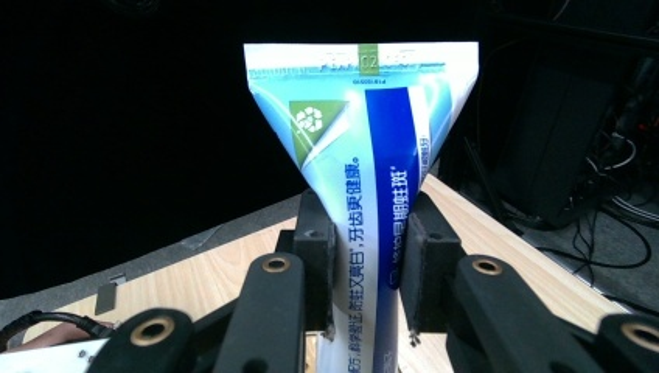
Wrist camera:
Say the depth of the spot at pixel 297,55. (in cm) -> 8.1 centimetres
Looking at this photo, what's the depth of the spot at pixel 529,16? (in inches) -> 41.0 inches
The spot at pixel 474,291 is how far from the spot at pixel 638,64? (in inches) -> 67.4 inches
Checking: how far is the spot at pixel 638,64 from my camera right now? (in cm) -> 125.8 centimetres
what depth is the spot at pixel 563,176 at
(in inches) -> 46.4 inches
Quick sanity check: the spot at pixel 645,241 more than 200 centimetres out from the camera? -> no
